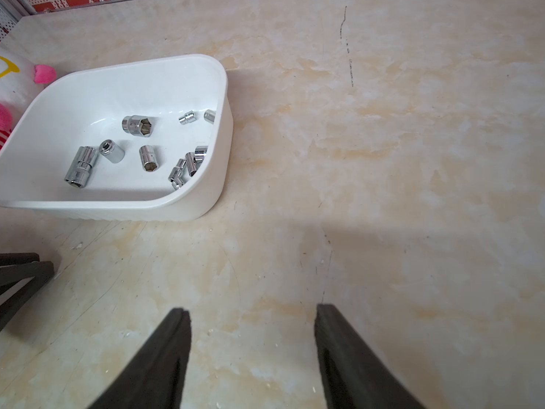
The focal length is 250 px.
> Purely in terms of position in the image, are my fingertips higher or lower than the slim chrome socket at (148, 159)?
lower
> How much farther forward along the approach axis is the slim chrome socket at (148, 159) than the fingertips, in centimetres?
20.4 cm
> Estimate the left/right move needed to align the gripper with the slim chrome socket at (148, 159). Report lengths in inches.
4.7 in left
